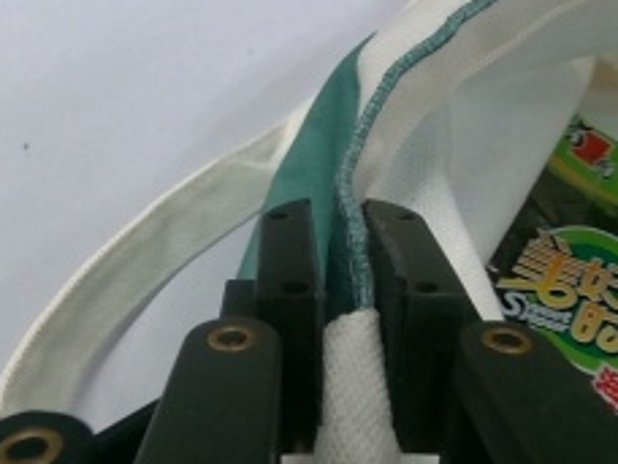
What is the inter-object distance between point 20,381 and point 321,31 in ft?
0.568

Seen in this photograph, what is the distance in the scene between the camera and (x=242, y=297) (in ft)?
0.304

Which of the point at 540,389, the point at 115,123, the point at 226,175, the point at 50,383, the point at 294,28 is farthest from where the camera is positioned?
the point at 294,28

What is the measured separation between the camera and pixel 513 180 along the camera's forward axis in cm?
19.4

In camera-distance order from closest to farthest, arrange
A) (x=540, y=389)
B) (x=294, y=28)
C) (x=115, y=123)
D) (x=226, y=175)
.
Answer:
(x=540, y=389), (x=226, y=175), (x=115, y=123), (x=294, y=28)

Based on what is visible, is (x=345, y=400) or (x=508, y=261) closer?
(x=345, y=400)

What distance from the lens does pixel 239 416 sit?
0.062 m

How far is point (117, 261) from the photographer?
0.188m

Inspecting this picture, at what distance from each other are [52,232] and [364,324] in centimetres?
13.7

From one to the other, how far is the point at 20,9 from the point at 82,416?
0.525ft

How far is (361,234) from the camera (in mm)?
106

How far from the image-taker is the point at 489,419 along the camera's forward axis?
0.211 feet

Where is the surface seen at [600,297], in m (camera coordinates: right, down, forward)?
(0.092, 0.021, 0.186)

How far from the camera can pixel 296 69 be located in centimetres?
23.5

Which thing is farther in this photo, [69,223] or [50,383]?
[69,223]

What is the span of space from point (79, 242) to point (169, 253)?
3.0 centimetres

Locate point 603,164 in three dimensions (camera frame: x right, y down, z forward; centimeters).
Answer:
(10.1, -2.3, 20.5)

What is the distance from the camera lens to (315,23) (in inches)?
9.71

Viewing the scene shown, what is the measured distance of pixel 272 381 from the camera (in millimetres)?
68

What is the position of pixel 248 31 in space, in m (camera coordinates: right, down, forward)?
(-0.025, -0.080, 0.240)

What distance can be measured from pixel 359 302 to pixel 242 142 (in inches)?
5.19

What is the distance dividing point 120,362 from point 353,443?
0.115m

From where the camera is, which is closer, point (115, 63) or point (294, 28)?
point (115, 63)
